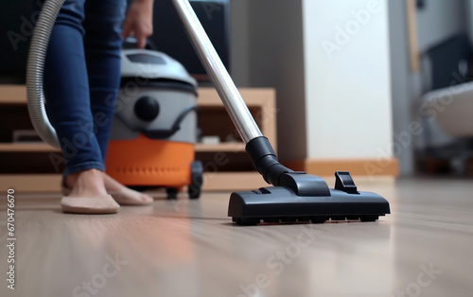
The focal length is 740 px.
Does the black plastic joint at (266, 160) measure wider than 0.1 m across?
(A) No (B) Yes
(A) No
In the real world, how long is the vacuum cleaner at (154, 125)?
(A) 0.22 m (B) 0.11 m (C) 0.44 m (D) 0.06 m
(C) 0.44 m
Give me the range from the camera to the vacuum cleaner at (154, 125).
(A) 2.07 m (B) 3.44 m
(A) 2.07 m
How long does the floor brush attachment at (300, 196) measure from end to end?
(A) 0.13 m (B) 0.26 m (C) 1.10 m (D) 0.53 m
(B) 0.26 m
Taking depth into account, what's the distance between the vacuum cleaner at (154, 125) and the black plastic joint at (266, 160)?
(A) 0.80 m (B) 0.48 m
(A) 0.80 m
